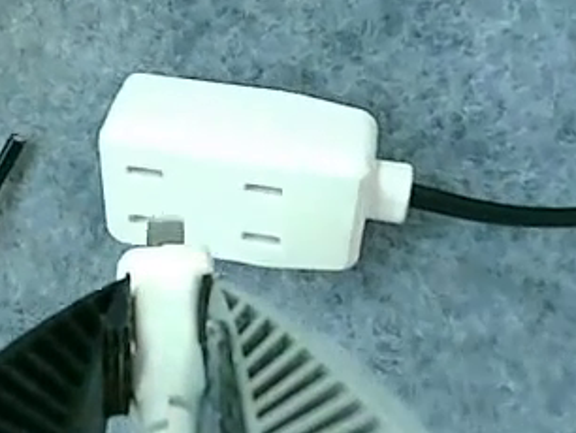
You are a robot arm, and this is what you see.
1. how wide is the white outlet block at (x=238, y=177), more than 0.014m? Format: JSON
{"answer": true}
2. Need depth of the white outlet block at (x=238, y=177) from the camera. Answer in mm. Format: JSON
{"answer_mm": 142}
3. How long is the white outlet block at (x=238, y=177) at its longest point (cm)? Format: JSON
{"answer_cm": 5.4}
